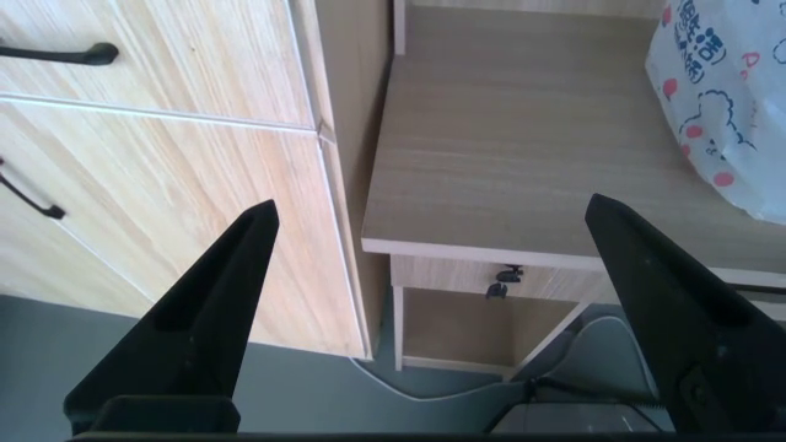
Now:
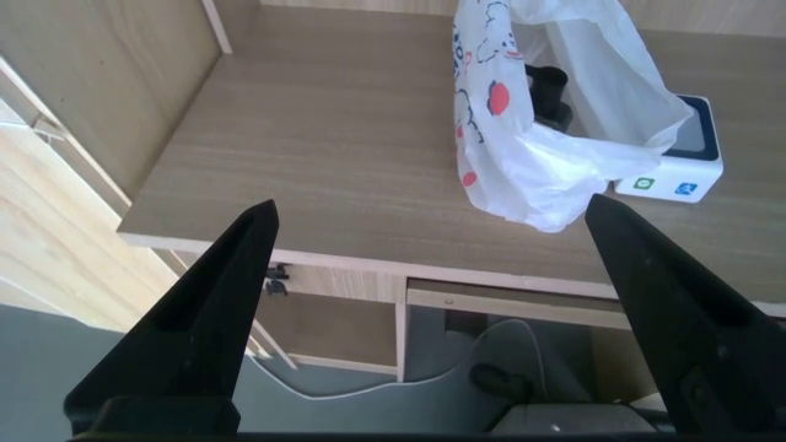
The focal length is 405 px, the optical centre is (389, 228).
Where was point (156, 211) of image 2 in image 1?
[396, 217]
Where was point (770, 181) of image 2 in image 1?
out of view
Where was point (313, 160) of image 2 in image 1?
[532, 162]
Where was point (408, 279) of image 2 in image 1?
hidden
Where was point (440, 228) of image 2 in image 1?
[685, 229]
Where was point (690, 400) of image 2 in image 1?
on the gripper
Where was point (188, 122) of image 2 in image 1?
[389, 124]
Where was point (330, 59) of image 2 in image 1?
[504, 60]
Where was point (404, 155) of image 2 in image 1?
[618, 156]
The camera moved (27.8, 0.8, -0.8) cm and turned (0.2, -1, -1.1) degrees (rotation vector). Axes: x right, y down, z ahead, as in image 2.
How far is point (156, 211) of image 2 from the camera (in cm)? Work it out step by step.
Same point in image 1: (396, 217)
Lens distortion: small
Corrected for the turn = (396, 217) rotated by (-0.2, 1, 1.1) degrees = (403, 219)
Shift in x = 403 - 156 = 247 px
Pixels from centre = 403 - 389 = 14 px
Depth = (focal length * move right - pixels from centre * move ahead) / shift = (405 * 27.8 - 14 * (-0.8)) / 247 = (11259 - (-11.2)) / 247 = 11270.2 / 247 = 45.6 cm
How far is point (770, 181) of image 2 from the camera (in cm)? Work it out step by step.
Same point in image 1: out of view, so can't triangulate
Depth by eye ≈ 49.0 cm
